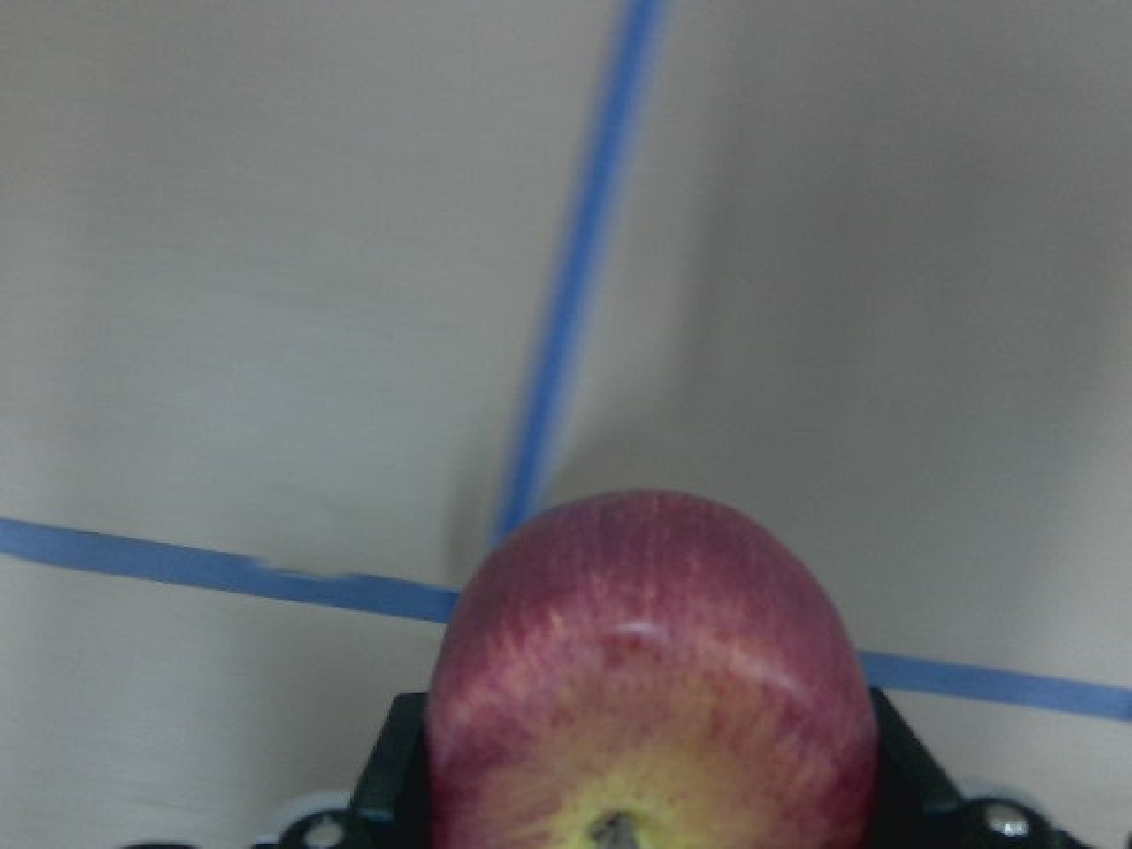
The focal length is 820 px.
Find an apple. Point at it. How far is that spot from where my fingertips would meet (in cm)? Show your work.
Where the fingertips would meet: pixel (634, 722), depth ≈ 16.0 cm
Apple: pixel (650, 685), depth ≈ 12.9 cm
Ahead = object depth - fingertip depth = 12.9 - 16.0 = -3.1 cm
Right of the fingertips ≈ 0.0 cm
Down from the fingertips ≈ -1.7 cm
Distance = √(ahead² + right² + down²) = √((-3.1)² + 0.0² + (-1.7)²) = 3.5 cm
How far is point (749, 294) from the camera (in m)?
0.22
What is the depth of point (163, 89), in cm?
19.8
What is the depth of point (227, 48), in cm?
19.8
